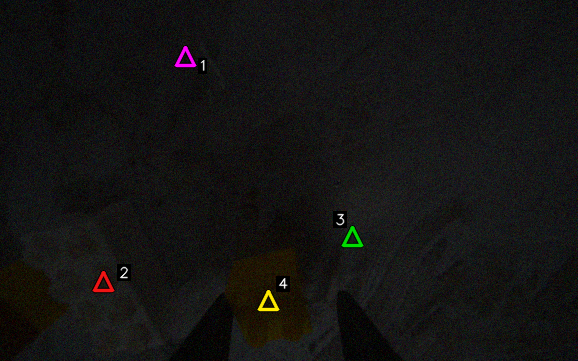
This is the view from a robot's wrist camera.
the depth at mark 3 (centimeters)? 10.0 cm
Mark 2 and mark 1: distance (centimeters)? 8.9 cm
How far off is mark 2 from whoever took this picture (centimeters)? 8.2 cm
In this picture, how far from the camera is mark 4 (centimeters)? 8.8 cm
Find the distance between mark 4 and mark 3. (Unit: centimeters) 4.8 cm
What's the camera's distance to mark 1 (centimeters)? 7.5 cm
